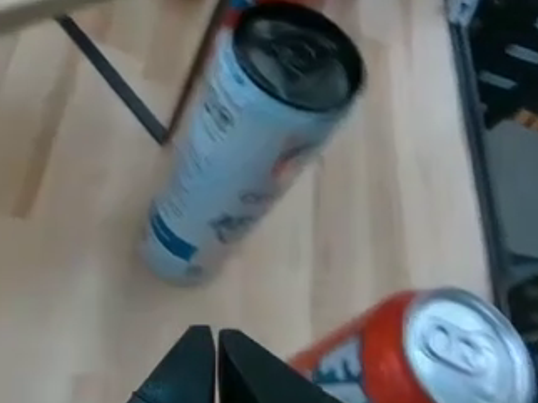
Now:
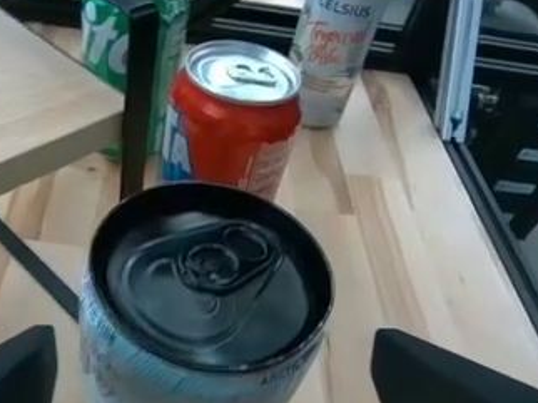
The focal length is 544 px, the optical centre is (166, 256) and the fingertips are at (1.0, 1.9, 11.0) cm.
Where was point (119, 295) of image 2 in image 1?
[246, 60]
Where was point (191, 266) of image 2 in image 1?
[288, 51]
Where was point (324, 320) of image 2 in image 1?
[356, 97]
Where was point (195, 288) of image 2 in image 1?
[288, 65]
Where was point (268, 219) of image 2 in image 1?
[331, 35]
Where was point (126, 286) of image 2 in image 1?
[250, 56]
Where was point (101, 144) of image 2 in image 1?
out of view
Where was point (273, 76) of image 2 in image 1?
out of view
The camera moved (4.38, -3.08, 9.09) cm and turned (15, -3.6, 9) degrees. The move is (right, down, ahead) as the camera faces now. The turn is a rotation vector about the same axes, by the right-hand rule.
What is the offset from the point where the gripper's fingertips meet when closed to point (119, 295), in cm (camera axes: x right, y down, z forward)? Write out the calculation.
Match in image 1: (246, 60)
Lens distortion: small
With the camera's turn undone = (246, 60) rotated by (-15, 3.6, -9) degrees = (256, 197)
Parallax in x = 256 - 119 = 137 px
Pixels from centre = 256 - 166 = 90 px
Depth = (focal length * move right - pixels from centre * move ahead) / parallax = (544 * 4.38 - 90 * 9.09) / 137 = (2382.72 - 818.1) / 137 = 1564.62 / 137 = 11.4 cm
Right of the camera = (x - centre x) * depth / focal length = (119 - 166) * 11.4 / 544 = -1.0 cm
Down from the camera = (y - centre y) * depth / focal length = (295 - 256) * 11.4 / 544 = 0.8 cm
From the fingertips = (right, down, depth) - fingertips = (-1.0, 0.8, 11.4) - (1.0, 1.9, 11.0) = (-2.0, -1.1, 0.4) cm
Would closing now pinch that exact spot? maybe
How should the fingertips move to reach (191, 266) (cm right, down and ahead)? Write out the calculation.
Match in image 1: (288, 51)
Lens distortion: small
With the camera's turn undone = (288, 51) rotated by (-15, 3.6, -9) degrees = (294, 182)
Parallax in x = 294 - 191 = 103 px
Pixels from centre = 294 - 166 = 128 px
Depth = (focal length * move right - pixels from centre * move ahead) / parallax = (544 * 4.38 - 128 * 9.09) / 103 = (2382.72 - 1163.52) / 103 = 1219.2 / 103 = 11.8 cm
Right of the camera = (x - centre x) * depth / focal length = (191 - 166) * 11.8 / 544 = 0.5 cm
Down from the camera = (y - centre y) * depth / focal length = (266 - 256) * 11.8 / 544 = 0.2 cm
From the fingertips = (right, down, depth) - fingertips = (0.5, 0.2, 11.8) - (1.0, 1.9, 11.0) = (-0.5, -1.7, 0.8) cm
Would closing now pinch that exact spot? maybe
